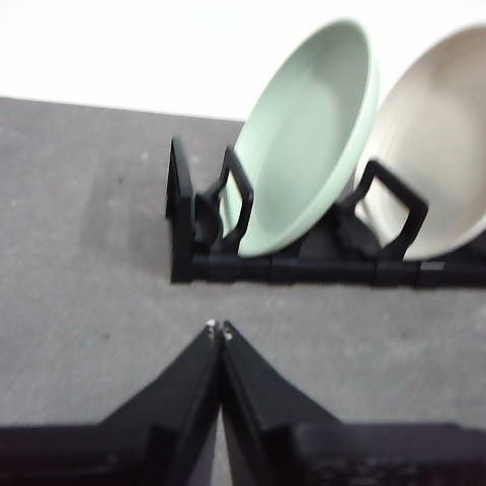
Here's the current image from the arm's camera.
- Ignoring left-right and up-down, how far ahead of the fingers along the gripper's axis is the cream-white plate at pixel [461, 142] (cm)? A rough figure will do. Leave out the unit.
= 30
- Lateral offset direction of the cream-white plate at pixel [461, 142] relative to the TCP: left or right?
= right
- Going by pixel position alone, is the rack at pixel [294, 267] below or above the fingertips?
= Above.
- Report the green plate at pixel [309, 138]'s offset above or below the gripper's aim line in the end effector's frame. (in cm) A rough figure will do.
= 2 up
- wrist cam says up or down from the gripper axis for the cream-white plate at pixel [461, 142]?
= up
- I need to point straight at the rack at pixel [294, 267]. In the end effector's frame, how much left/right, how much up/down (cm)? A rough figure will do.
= 6 right, 8 down
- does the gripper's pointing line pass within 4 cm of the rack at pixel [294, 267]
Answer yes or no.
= No.
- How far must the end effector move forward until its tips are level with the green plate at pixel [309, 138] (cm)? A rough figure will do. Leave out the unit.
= 28
